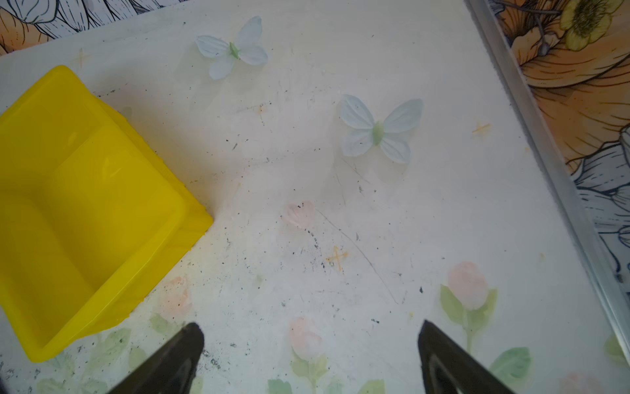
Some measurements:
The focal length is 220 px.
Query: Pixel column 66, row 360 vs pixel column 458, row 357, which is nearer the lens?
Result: Pixel column 458, row 357
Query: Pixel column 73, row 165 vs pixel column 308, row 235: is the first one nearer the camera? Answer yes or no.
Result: No
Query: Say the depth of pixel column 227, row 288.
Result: 10.3 in
